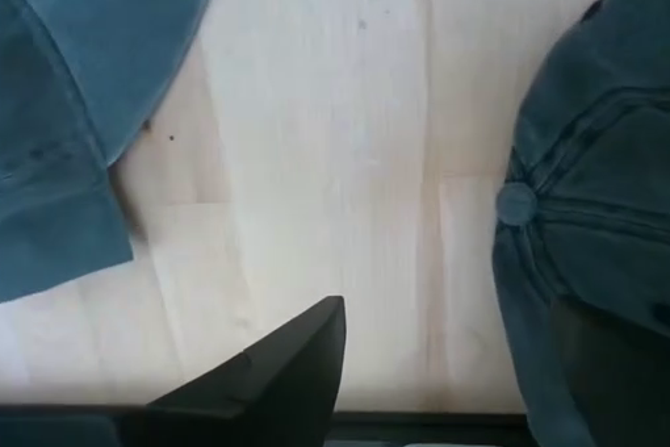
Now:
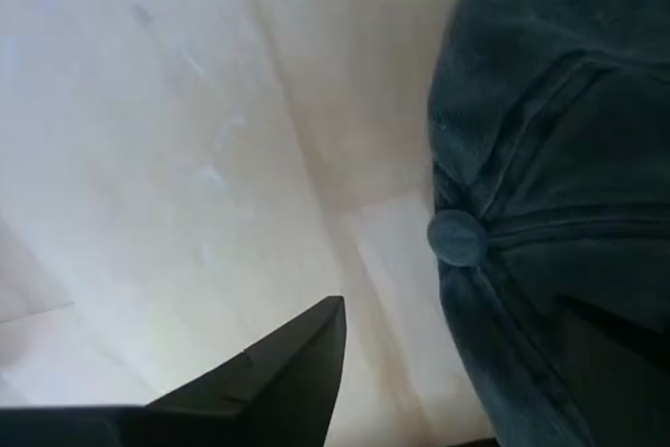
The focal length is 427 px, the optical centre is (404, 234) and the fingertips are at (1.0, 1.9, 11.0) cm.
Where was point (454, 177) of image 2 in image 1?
[523, 160]
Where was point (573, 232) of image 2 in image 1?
[594, 221]
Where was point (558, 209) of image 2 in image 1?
[587, 201]
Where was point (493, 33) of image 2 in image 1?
[570, 65]
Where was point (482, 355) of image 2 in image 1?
[515, 294]
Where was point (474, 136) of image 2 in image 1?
[543, 133]
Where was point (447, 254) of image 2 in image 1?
[505, 214]
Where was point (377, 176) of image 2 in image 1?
[470, 158]
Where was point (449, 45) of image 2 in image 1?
[544, 68]
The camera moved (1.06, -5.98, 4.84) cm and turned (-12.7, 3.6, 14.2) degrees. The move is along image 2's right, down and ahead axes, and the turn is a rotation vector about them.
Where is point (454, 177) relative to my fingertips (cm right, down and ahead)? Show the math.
Match in image 1: (523, 160)
Lens distortion: small
With the camera's turn undone = (523, 160) rotated by (12.7, -3.6, -14.2) degrees = (467, 34)
Disparity in y = 34 − 177 = -143 px
Pixels from centre = 34 − 234 = -200 px
Depth = (focal length × move down − pixels from centre × move ahead) ÷ disparity = (427 × (-5.98) − (-200) × 4.84) ÷ (-143) = (-2553.46 − (-968)) ÷ (-143) = -1585.46 ÷ (-143) = 11.1 cm
Right of the camera = (x − centre x) × depth ÷ focal length = (454 − 404) × 11.1 ÷ 427 = 1.3 cm
Down from the camera = (y − centre y) × depth ÷ focal length = (177 − 234) × 11.1 ÷ 427 = -1.5 cm
From the fingertips = (right, down, depth) − fingertips = (1.3, -1.5, 11.1) − (1.0, 1.9, 11.0) = (0.3, -3.4, 0.1) cm
If I closed now, would that point be between the fingertips? no
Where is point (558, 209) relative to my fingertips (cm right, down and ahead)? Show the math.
Match in image 1: (587, 201)
Lens distortion: small
With the camera's turn undone = (587, 201) rotated by (12.7, -3.6, -14.2) degrees = (539, 63)
Disparity in y = 63 − 209 = -146 px
Pixels from centre = 63 − 234 = -171 px
Depth = (focal length × move down − pixels from centre × move ahead) ÷ disparity = (427 × (-5.98) − (-171) × 4.84) ÷ (-146) = (-2553.46 − (-827.64)) ÷ (-146) = -1725.82 ÷ (-146) = 11.8 cm
Right of the camera = (x − centre x) × depth ÷ focal length = (558 − 404) × 11.8 ÷ 427 = 4.3 cm
Down from the camera = (y − centre y) × depth ÷ focal length = (209 − 234) × 11.8 ÷ 427 = -0.7 cm
From the fingertips = (right, down, depth) − fingertips = (4.3, -0.7, 11.8) − (1.0, 1.9, 11.0) = (3.3, -2.6, 0.8) cm
If I closed now, would that point be between the fingertips? no
